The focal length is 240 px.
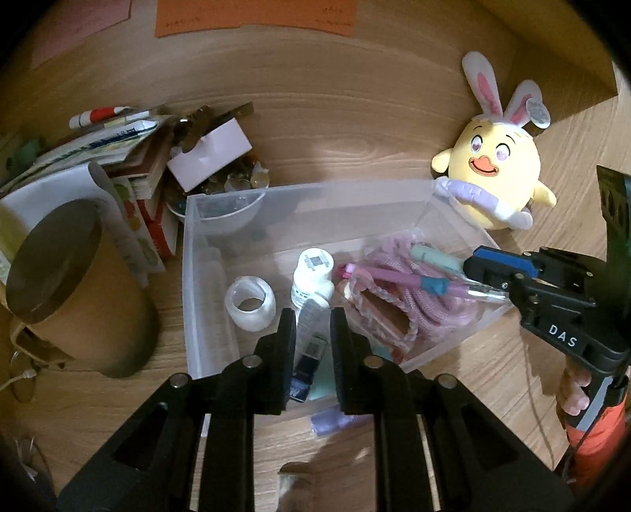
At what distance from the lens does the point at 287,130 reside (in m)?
0.260

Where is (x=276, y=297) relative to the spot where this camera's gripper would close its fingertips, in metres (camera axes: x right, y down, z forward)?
(-0.035, 0.002, 0.080)

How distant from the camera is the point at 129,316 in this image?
12.3 centimetres

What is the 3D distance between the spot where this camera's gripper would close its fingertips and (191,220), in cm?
10.6

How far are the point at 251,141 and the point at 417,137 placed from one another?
0.247 metres

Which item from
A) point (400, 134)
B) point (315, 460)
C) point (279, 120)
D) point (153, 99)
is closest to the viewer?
point (315, 460)

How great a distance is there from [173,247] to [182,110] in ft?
0.482

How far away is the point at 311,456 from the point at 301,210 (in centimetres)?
20.1

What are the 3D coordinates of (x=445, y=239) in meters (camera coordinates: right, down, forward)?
(0.147, -0.019, 0.250)

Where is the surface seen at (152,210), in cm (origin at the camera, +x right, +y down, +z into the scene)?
(-14.0, -3.9, 17.1)

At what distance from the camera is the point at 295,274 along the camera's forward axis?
0.583ft

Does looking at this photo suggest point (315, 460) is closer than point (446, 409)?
No

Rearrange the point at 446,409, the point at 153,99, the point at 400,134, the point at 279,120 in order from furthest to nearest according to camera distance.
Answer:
the point at 400,134 > the point at 279,120 > the point at 153,99 > the point at 446,409

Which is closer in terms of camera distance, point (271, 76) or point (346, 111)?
point (271, 76)

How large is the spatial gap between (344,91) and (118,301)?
302 mm

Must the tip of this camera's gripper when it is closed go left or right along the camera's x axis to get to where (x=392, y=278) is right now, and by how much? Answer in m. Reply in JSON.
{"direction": "right", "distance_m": 0.064}

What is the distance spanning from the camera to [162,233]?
185 millimetres

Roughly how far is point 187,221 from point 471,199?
323 mm

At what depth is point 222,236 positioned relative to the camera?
8.16 inches

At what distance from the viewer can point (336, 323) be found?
10.3 cm

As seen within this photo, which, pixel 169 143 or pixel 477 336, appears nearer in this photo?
pixel 169 143

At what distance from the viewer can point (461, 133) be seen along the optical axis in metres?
0.331

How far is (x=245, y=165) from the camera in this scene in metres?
0.230

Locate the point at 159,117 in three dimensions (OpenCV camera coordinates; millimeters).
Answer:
(-125, -111, 139)

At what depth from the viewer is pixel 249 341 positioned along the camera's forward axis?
17.9 centimetres

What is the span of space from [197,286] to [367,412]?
11.2 centimetres

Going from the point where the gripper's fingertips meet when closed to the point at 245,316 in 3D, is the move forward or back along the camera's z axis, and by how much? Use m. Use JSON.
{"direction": "forward", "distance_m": 0.035}
